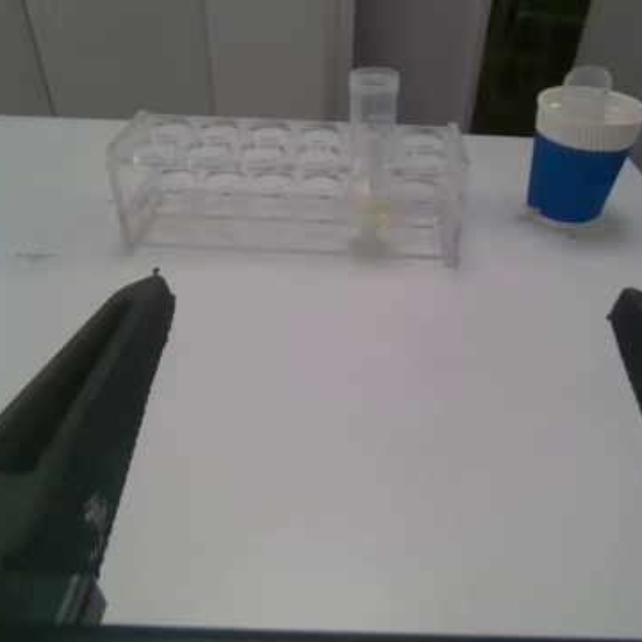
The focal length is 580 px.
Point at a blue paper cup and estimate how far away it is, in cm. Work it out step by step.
Location: (584, 145)
Opposite edges: (534, 151), (622, 162)
Size in pixels = √((622 − 534)² + (162 − 151)²) = 89 px
Real size ≈ 6.3 cm
Depth = focal length × real size ÷ size in pixels = 580 × 6.3 ÷ 89 = 41.1 cm
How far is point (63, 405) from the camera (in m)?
0.089
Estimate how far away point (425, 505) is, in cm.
26.6
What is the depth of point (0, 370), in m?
0.323
